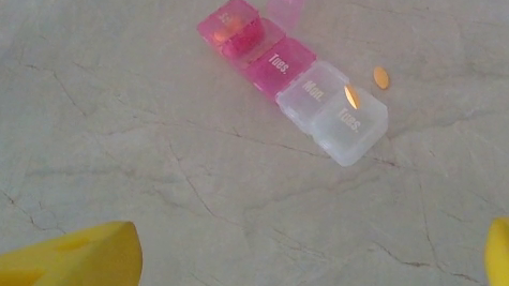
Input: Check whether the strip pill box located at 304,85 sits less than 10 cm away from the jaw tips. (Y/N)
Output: N
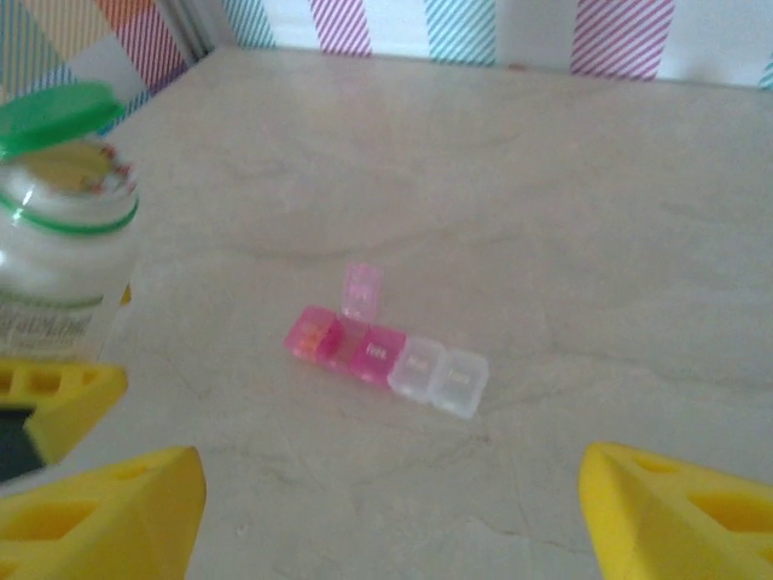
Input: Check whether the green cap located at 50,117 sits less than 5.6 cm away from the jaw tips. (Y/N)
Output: N
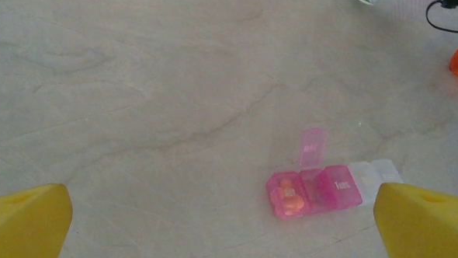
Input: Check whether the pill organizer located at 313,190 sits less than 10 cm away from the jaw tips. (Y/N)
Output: N
